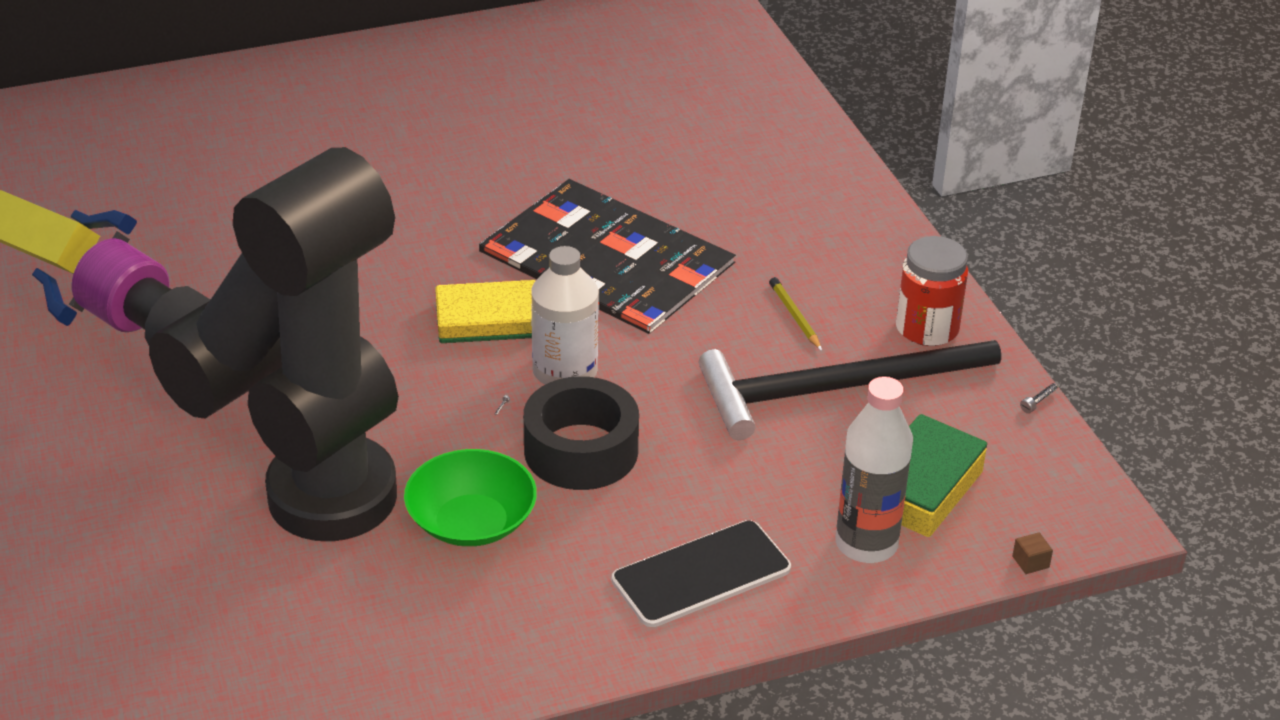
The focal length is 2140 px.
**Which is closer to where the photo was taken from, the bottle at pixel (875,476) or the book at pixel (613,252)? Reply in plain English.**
Between the book at pixel (613,252) and the bottle at pixel (875,476), the nearer to the camera turns out to be the bottle.

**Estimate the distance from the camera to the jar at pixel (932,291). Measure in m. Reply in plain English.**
The distance between the camera and the jar at pixel (932,291) comes out to 2.16 m.

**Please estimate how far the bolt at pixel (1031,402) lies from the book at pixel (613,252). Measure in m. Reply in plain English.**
distance from the bolt at pixel (1031,402) to the book at pixel (613,252) is roughly 0.48 m

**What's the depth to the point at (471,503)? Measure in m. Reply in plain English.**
The photo places the point at (471,503) at a depth of 2.01 m.

